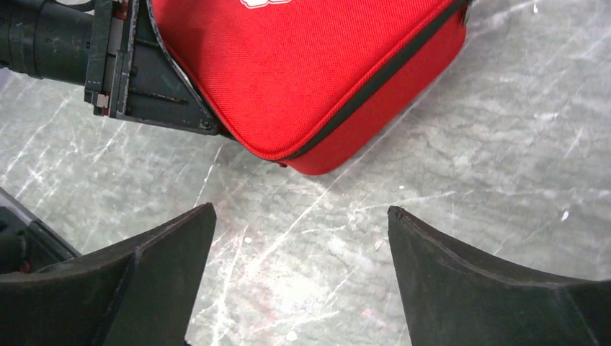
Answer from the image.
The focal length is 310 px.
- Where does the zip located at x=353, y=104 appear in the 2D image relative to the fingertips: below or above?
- above
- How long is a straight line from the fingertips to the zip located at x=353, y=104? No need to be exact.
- around 11 centimetres
